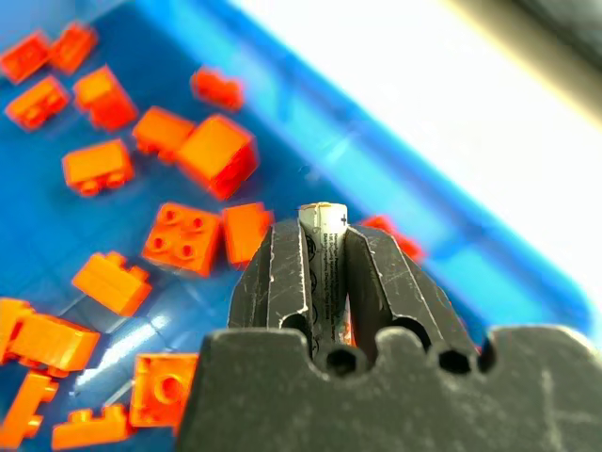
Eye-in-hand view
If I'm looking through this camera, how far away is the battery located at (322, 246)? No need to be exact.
4 inches.

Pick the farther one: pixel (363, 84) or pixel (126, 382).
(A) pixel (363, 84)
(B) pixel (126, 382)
A

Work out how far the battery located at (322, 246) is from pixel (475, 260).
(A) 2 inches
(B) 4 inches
B

